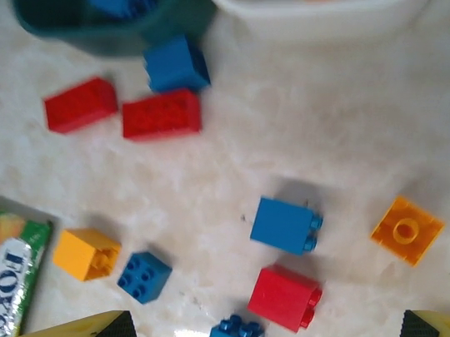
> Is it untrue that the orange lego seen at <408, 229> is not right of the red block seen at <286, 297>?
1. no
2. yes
2
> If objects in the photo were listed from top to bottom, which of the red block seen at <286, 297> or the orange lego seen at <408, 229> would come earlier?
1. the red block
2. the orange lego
2
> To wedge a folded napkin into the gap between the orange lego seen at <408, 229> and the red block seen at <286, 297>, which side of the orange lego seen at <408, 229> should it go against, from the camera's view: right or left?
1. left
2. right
1
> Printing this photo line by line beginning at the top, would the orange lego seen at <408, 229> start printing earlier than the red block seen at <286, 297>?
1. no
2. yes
2
